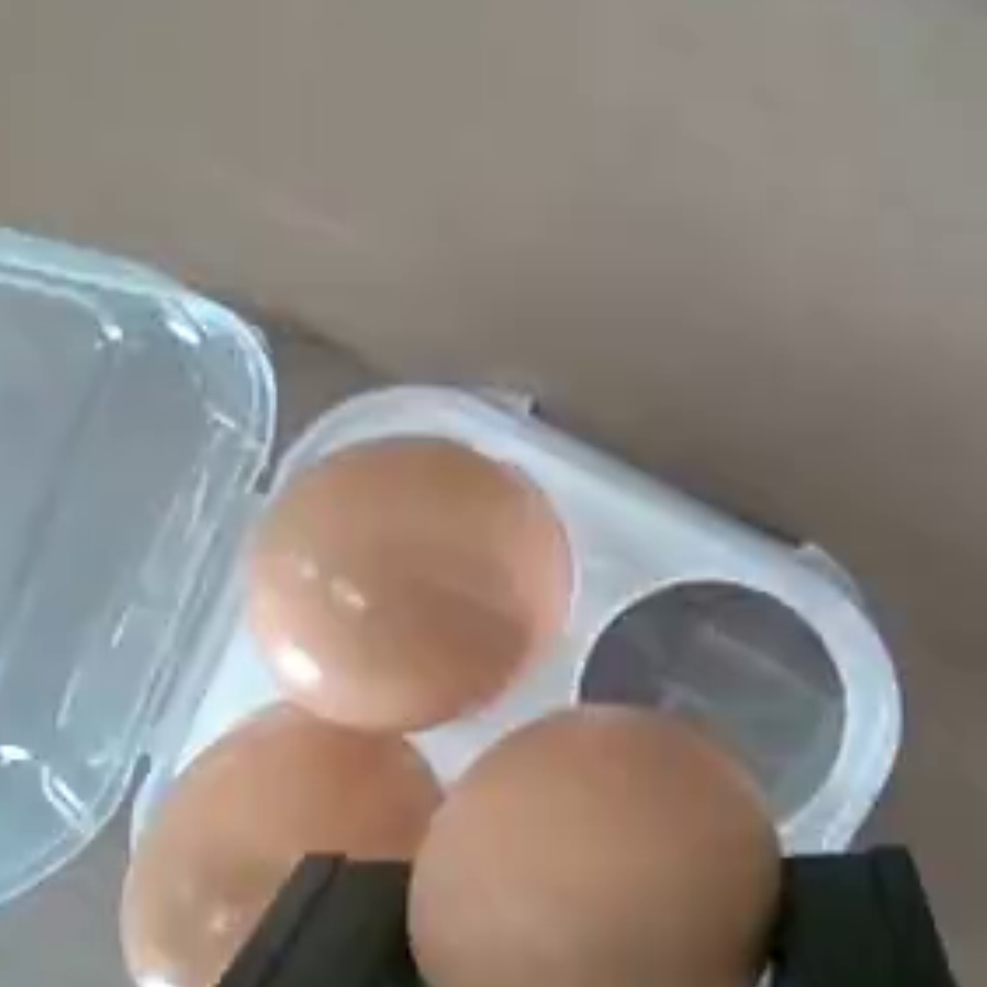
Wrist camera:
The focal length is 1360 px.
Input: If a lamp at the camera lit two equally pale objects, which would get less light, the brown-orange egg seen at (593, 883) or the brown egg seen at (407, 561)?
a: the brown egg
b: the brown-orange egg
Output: a
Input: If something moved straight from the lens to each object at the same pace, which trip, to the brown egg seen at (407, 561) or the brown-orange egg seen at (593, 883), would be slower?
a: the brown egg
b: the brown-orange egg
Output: a
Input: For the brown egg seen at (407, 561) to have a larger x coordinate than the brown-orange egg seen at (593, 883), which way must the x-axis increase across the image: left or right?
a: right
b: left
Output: b
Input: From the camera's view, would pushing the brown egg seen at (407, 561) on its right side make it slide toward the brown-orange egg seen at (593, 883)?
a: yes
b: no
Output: b
